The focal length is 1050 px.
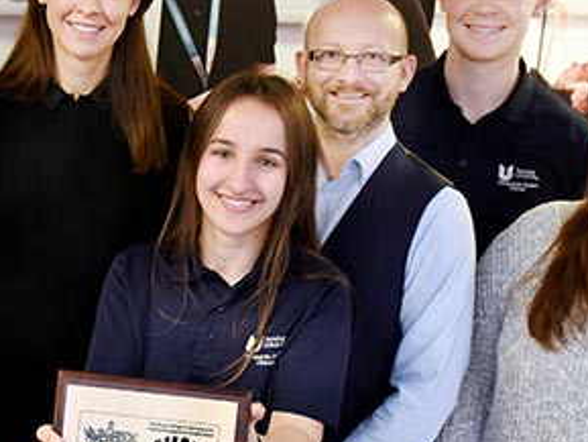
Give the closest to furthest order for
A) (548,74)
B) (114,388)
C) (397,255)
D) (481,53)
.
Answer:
(114,388) < (397,255) < (481,53) < (548,74)

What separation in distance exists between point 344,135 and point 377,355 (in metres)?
0.42

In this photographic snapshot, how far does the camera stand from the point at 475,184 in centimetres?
270

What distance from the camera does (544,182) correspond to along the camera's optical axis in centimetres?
273

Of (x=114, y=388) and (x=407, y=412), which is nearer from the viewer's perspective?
(x=114, y=388)

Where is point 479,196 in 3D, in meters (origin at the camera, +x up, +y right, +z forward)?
(0.06, 0.45, 2.71)

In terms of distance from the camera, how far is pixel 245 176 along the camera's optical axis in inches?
69.9

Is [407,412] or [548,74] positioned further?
[548,74]

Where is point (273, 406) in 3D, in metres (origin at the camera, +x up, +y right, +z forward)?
(-0.31, -0.04, 1.79)

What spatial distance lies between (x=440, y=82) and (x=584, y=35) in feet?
5.42

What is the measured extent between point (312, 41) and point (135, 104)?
0.38 m

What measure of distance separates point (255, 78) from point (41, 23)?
58 cm

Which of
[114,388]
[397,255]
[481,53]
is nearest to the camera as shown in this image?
[114,388]

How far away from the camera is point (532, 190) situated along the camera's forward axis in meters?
2.72

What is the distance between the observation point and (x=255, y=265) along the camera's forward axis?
1.84 m

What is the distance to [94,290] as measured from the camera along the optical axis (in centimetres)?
210

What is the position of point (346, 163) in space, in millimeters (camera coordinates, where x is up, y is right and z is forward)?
(110, 98, 2064)

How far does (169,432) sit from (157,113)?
2.58 feet

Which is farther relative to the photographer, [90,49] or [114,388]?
[90,49]

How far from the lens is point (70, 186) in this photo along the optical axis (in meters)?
2.07

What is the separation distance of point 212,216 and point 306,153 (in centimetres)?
20

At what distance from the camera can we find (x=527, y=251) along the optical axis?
6.96 ft

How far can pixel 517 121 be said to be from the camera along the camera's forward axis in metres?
2.74
